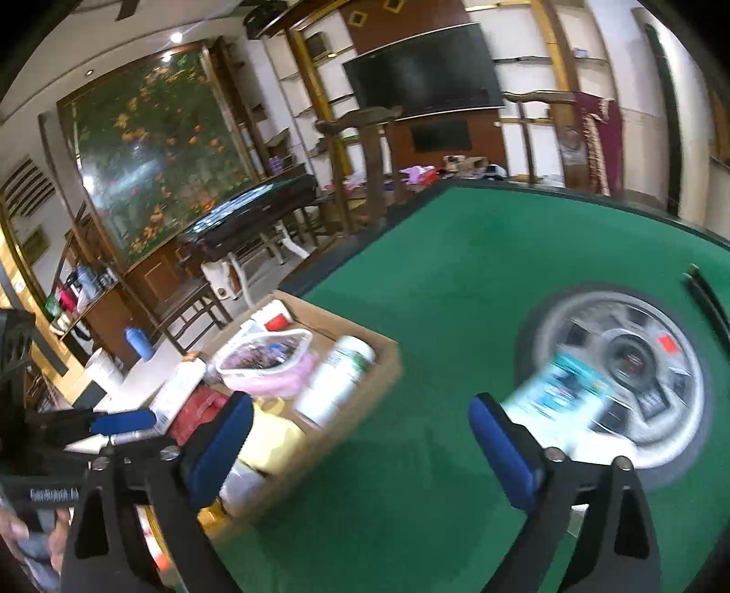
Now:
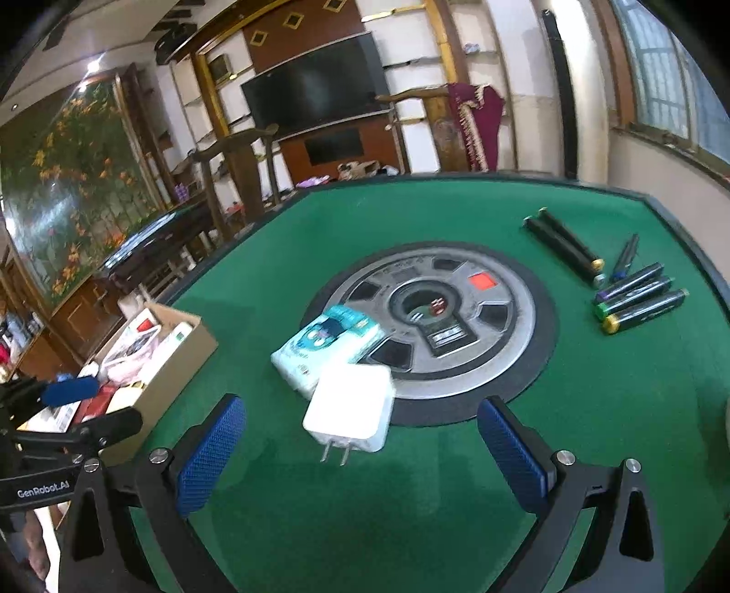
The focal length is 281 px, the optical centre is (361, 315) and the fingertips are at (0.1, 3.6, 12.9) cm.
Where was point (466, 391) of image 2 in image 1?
[667, 463]
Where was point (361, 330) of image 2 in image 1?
[599, 392]
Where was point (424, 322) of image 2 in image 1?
[632, 384]
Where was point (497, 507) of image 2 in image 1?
out of view
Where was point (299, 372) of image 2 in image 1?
[548, 436]
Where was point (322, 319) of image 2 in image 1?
[557, 372]
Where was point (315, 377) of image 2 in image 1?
[566, 443]
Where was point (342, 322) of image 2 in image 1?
[579, 378]
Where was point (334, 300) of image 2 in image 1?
[544, 340]
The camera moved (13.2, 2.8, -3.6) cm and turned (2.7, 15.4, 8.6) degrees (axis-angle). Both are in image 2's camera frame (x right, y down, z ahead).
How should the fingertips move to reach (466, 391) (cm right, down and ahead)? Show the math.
Match in image 1: (667, 463)
Lens distortion: too large to triangulate
Depth by eye ≈ 17.0 cm
Right of the camera ≈ 6.9 cm
Down from the camera ≈ 5.0 cm
From the fingertips = (right, down, depth) - fingertips = (6.9, 5.0, 17.0) - (0.1, 3.6, 12.9) = (6.8, 1.4, 4.1) cm
Would the fingertips close on that exact spot? no
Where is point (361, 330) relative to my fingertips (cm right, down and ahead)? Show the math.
Match in image 1: (599, 392)
Lens distortion: too large to triangulate
Depth by eye ≈ 20.9 cm
Right of the camera = (x - centre x) × depth / focal length = (361 - 361) × 20.9 / 281 = 0.0 cm
Down from the camera = (y - centre y) × depth / focal length = (330 - 315) × 20.9 / 281 = 1.1 cm
From the fingertips = (right, down, depth) - fingertips = (0.0, 1.1, 20.9) - (0.1, 3.6, 12.9) = (-0.1, -2.5, 8.0) cm
Would the fingertips close on that exact spot? no
